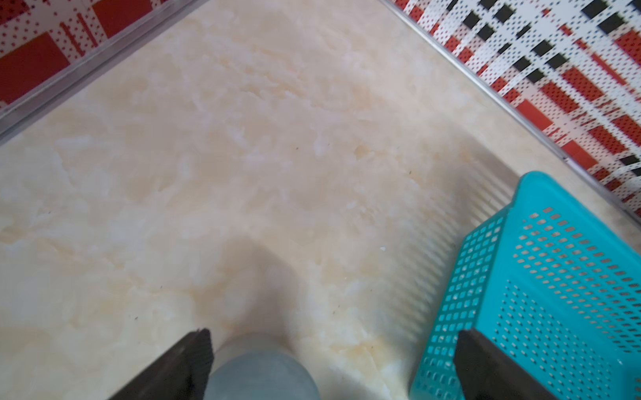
<question>For this photo, is the spot at [323, 127] or the spot at [455, 17] closer to the camera?</question>
<answer>the spot at [323, 127]</answer>
<question>Of the two, the spot at [588, 238] and the spot at [352, 46], which one is farther back?</question>
<answer>the spot at [352, 46]</answer>
<question>distance from camera to the spot at [595, 1]?</question>
<answer>13.0 in</answer>
<question>Give me the range from the camera to the spot at [606, 55].</question>
<answer>14.3 in</answer>
<question>dist the spot at [606, 55] to the spot at [455, 17]?</question>
<answer>8.6 in</answer>
<question>Estimate the camera's range to the spot at [170, 212].</question>
<answer>9.6 in</answer>
<question>Work out how far the spot at [323, 127] is from the spot at [352, 46].</question>
<answer>5.3 in</answer>
